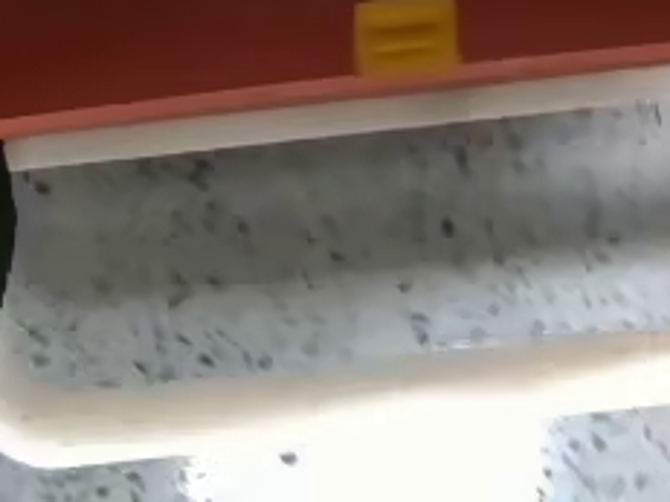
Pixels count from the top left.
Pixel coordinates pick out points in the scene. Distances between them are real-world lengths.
The direct distance between the point at 552,288 and the point at 221,181 works out to 7.0 centimeters.
The depth of the point at 221,181 is 18.4 centimeters.
As the crow flies, the point at 419,187 to the point at 210,480 is 7.4 centimeters.
The distance of the point at 97,294 from the point at 129,349 is about 1.3 centimeters.
In this image, the depth of the point at 213,488 is roughly 19.5 centimeters.
The picture puts the point at 97,294 at a depth of 18.7 centimeters.
The z-distance from the camera to the point at 419,187 is 18.7 centimeters.
